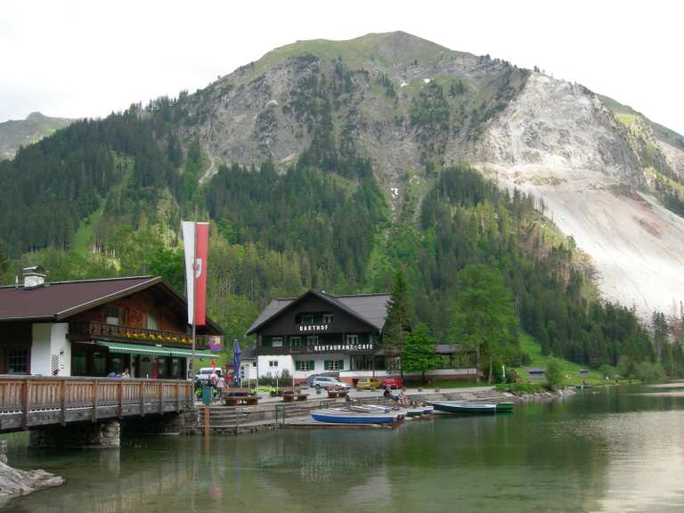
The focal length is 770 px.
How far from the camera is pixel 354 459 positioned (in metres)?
34.4

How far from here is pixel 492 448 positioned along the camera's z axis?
126ft

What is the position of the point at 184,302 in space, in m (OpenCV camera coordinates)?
(-10.94, 3.19, 53.41)

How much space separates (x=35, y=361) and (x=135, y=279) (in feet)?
28.4

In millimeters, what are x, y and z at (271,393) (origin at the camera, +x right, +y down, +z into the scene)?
(-6063, 11707, 65688)

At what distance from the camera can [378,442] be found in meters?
41.3

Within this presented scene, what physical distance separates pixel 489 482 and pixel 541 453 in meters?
9.71

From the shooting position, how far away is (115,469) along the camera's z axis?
1212 inches

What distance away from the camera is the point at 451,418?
5828cm

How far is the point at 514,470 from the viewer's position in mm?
30672

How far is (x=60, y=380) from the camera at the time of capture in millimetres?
31469

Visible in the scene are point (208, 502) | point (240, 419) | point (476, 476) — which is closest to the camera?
point (208, 502)

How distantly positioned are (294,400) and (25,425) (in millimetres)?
28296

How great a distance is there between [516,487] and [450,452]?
399 inches

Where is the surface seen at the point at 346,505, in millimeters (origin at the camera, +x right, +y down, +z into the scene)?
(123, 7611, 23453)

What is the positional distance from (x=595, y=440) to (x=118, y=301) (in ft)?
96.9

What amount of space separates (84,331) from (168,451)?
35.9ft

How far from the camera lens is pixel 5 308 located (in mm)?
43875

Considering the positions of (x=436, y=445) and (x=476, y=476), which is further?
(x=436, y=445)

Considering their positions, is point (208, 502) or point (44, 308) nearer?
point (208, 502)

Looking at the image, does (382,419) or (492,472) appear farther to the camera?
(382,419)

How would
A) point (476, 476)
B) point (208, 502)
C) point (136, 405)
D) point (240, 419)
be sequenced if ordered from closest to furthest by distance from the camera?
point (208, 502), point (476, 476), point (136, 405), point (240, 419)

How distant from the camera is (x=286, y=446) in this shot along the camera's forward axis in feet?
128
